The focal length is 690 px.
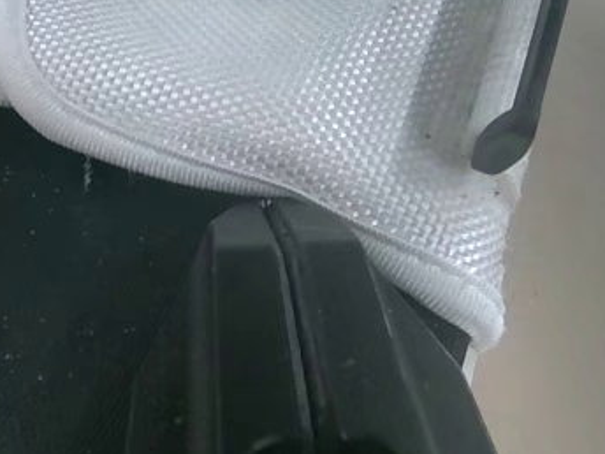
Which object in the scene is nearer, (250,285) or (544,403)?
(250,285)

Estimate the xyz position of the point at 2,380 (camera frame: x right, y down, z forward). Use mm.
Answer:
(-40, 20, 88)

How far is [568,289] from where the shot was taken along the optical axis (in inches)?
5.22

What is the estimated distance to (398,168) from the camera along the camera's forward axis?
0.098m

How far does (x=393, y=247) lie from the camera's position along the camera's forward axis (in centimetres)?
9.2

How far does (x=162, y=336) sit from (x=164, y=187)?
36 millimetres

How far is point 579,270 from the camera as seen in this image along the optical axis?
0.448 ft

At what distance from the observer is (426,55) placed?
0.107 meters

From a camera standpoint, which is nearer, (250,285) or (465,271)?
(250,285)

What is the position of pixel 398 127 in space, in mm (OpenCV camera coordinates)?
(13, -14, 101)

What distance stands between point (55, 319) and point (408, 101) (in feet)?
0.195

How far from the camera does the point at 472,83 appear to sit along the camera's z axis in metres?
0.105

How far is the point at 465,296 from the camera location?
0.095 metres

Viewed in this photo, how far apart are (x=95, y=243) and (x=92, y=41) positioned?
0.030 meters

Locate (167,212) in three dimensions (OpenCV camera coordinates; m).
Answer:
(-0.019, -0.002, 0.098)

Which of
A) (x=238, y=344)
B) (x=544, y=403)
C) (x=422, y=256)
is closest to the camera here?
(x=238, y=344)

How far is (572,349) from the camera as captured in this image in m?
0.125

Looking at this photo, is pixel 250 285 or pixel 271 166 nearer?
pixel 250 285

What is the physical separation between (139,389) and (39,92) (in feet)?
0.174

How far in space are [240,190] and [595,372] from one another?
0.069m

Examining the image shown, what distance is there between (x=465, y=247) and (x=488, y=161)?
0.039 feet

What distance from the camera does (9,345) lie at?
0.296ft

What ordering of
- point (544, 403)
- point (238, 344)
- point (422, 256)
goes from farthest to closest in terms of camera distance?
1. point (544, 403)
2. point (422, 256)
3. point (238, 344)
